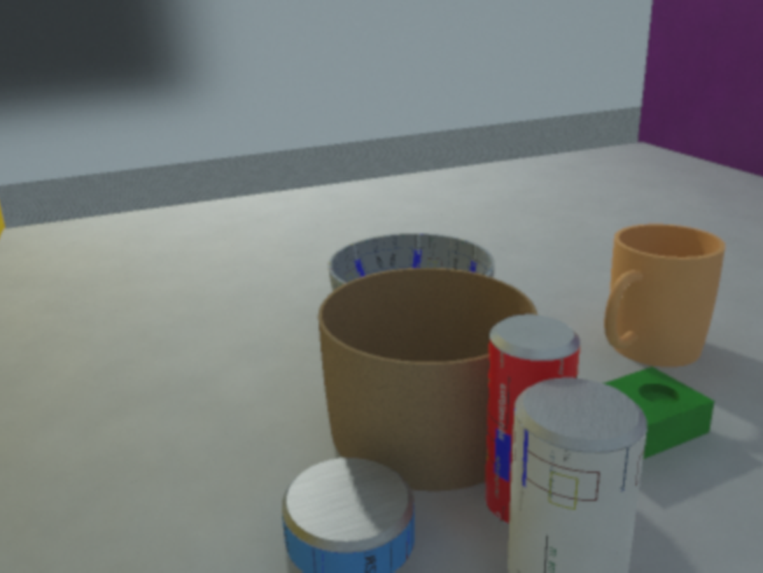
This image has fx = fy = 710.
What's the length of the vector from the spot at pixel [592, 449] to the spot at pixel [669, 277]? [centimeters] 30.5 centimeters.
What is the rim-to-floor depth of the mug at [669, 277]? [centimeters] 10.0 centimeters.
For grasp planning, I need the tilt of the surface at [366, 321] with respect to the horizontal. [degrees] 88°.
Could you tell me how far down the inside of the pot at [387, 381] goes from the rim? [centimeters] 10.2 centimeters.
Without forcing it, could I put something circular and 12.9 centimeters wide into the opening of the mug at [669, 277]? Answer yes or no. No.
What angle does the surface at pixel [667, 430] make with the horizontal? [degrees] 89°.
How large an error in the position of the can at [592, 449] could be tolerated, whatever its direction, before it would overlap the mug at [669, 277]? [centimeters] 20.7 centimeters.
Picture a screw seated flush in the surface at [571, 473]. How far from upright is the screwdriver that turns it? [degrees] 90°.
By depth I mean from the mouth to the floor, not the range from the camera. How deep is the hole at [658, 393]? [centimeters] 0.8 centimeters.
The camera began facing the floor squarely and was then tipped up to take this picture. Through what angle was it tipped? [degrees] 66°.
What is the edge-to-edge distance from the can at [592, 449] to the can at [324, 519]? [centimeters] 5.8 centimeters.
